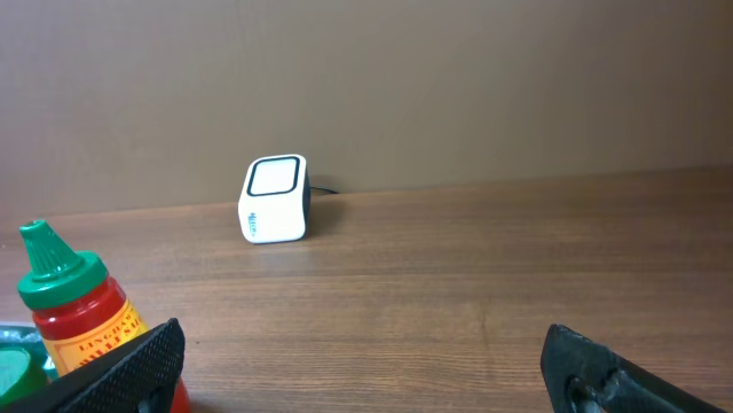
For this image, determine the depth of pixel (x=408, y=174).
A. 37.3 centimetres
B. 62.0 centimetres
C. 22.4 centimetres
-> B. 62.0 centimetres
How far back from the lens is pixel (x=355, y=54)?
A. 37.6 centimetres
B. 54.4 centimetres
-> B. 54.4 centimetres
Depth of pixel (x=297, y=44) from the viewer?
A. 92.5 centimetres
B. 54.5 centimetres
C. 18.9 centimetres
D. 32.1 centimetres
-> B. 54.5 centimetres
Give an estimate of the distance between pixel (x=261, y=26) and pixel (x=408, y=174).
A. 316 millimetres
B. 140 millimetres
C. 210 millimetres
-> A. 316 millimetres
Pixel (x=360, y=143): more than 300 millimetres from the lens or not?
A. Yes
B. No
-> A. Yes
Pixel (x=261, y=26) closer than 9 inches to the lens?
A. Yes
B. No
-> B. No
